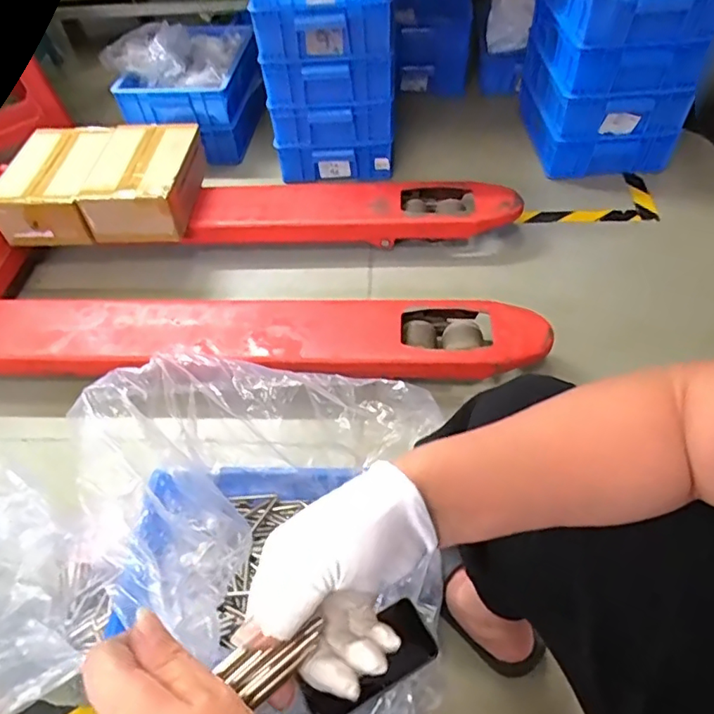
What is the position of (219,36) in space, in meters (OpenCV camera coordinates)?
(-0.373, -0.865, 1.504)

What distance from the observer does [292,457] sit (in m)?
0.961

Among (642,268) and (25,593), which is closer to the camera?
(25,593)

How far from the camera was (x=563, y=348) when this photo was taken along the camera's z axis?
120.6 cm

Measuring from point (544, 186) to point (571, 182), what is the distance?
66 millimetres

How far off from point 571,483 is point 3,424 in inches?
40.04

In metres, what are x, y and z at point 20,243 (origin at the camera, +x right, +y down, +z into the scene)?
(-0.713, -0.241, 1.165)

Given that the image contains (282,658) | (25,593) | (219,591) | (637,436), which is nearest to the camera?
(282,658)

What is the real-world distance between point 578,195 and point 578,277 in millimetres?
250

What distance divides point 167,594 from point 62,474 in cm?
60.9

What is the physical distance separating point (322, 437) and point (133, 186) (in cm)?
64.3

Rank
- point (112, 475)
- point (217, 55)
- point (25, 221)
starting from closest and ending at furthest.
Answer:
point (112, 475)
point (25, 221)
point (217, 55)

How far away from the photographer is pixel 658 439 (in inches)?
12.69

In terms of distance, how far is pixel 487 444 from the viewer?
0.334 meters

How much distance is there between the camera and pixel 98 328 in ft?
3.363

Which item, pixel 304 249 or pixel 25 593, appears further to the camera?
pixel 304 249

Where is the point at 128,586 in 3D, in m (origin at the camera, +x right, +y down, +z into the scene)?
(-0.221, 0.221, 0.525)

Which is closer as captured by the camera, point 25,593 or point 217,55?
point 25,593

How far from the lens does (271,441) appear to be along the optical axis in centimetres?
96.1

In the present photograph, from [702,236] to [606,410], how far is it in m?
1.104

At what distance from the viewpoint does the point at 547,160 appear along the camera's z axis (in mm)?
1389

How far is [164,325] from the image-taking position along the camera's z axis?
3.358 feet

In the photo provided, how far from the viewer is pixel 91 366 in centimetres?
98.9
